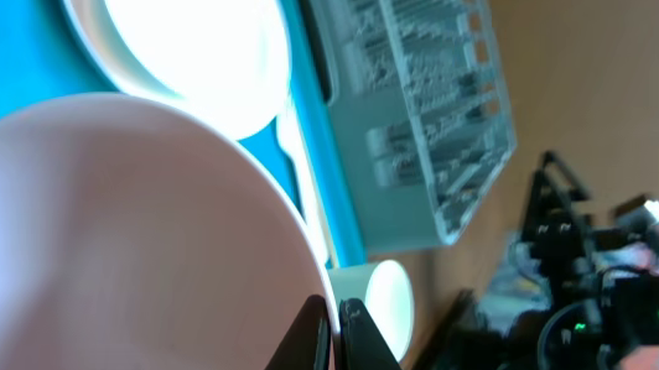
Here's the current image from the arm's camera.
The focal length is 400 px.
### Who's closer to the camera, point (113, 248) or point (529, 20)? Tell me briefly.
Point (113, 248) is in front.

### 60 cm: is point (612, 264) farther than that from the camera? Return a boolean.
False

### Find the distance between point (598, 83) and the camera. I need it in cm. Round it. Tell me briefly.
It's 87 cm away.

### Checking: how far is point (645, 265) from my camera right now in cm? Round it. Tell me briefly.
Looks like 41 cm.

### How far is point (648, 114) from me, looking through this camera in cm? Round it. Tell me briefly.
I'd say 85 cm.

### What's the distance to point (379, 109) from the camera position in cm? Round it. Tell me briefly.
It's 38 cm away.

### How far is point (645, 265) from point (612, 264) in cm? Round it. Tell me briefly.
3 cm

